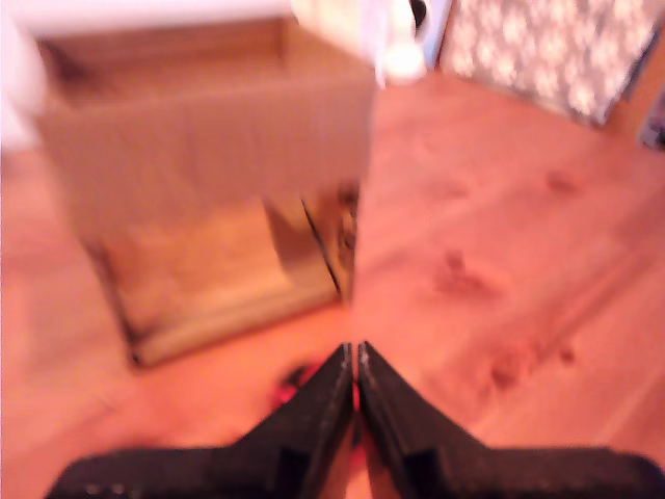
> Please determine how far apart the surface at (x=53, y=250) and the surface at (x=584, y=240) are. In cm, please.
I'd say 44cm.
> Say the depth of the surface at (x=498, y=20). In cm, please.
Approximately 68cm.
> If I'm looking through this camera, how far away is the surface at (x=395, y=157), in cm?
It's 51cm away.
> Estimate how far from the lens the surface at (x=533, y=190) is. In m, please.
I'd estimate 0.47m.
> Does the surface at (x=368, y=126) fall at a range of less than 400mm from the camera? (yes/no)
Yes
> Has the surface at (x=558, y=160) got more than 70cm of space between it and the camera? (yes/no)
No
